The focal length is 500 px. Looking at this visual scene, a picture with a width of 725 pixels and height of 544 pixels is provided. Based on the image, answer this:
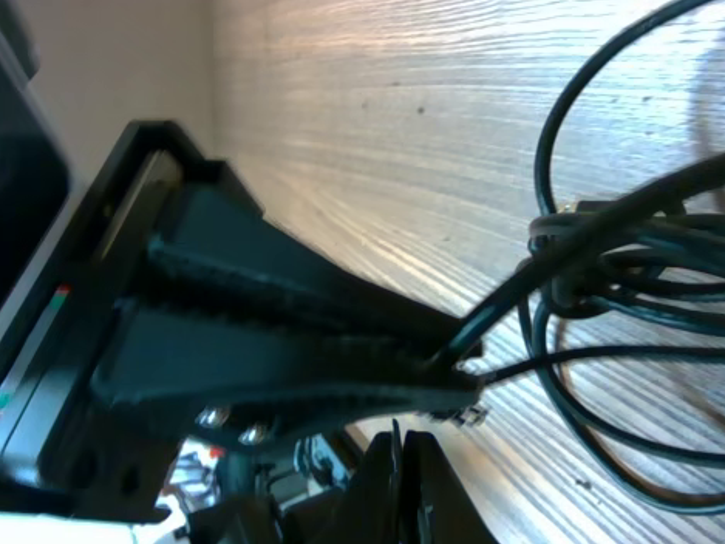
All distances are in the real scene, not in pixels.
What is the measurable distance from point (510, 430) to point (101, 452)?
0.233m

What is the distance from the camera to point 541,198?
0.233 meters

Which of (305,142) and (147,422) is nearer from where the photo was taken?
(147,422)

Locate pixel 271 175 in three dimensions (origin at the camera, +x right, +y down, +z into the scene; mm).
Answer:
(-105, -113, 597)

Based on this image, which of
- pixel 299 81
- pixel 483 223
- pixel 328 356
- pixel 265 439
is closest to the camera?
pixel 328 356

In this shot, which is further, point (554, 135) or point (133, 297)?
point (554, 135)

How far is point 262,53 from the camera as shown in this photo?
564 millimetres

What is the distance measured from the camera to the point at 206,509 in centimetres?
39.3

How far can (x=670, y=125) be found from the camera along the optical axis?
181 millimetres

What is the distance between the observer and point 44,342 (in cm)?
10.7

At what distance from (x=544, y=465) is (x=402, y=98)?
0.246 m

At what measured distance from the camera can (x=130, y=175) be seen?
13.7 cm

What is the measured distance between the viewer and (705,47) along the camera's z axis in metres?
0.166

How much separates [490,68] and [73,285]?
0.225 m

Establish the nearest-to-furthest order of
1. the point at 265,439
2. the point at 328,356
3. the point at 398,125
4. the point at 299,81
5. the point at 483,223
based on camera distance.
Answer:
the point at 328,356, the point at 265,439, the point at 483,223, the point at 398,125, the point at 299,81

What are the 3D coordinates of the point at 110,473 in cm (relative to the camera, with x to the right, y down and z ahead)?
(-5.8, 4.6, 12.0)

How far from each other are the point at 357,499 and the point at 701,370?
0.177 metres

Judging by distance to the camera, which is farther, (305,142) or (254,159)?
(254,159)

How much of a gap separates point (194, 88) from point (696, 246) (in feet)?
2.539

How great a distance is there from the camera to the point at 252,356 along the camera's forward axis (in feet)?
0.341

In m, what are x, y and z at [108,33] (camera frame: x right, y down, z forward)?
(-0.333, -0.316, 0.688)

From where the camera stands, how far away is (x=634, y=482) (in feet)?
0.707

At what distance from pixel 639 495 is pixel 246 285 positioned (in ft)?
0.667
